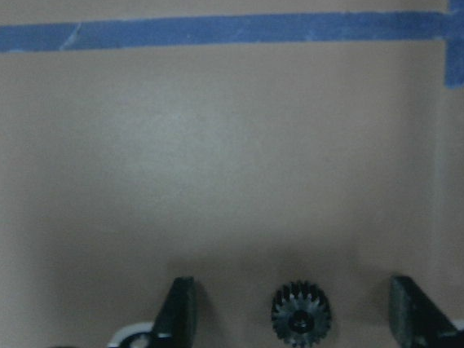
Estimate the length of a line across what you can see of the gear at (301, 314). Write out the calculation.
Real size ~ 2.1 cm
Opposite edges: (271, 314), (329, 314)
Apparent size = 329 - 271 = 58 px
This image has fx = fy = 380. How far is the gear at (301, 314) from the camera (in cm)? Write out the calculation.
Depth = focal length * real size / apparent size = 380 * 2.1 / 58 = 13.8 cm
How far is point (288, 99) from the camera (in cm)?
13.9
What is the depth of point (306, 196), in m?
0.14
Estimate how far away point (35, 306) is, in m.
0.15
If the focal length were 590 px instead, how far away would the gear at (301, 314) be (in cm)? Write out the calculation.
Depth = focal length * real size / apparent size = 590 * 2.1 / 58 = 21.4 cm
